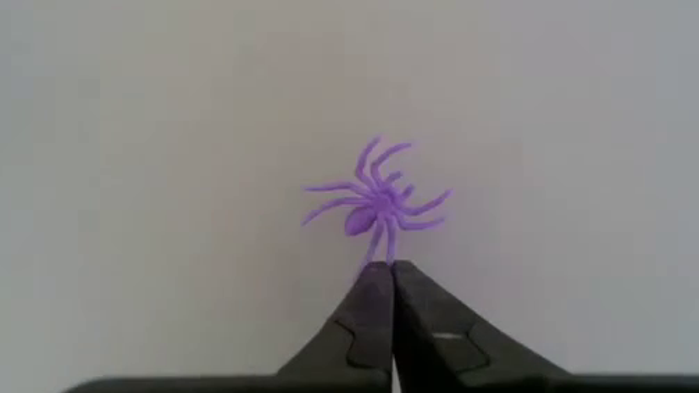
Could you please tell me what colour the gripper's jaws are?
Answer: The gripper's jaws are black.
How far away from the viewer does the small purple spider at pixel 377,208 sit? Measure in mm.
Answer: 125
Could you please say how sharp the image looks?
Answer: Rather soft and slightly blurry.
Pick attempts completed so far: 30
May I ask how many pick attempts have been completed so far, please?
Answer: 30 pick attempts.
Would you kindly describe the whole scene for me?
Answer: A purple toy spider lies on a plain, pale surface. The dark jaws of a gripper reach in from the bottom of the picture, with their tips close to the spider's legs. Nothing else is on the surface in view.
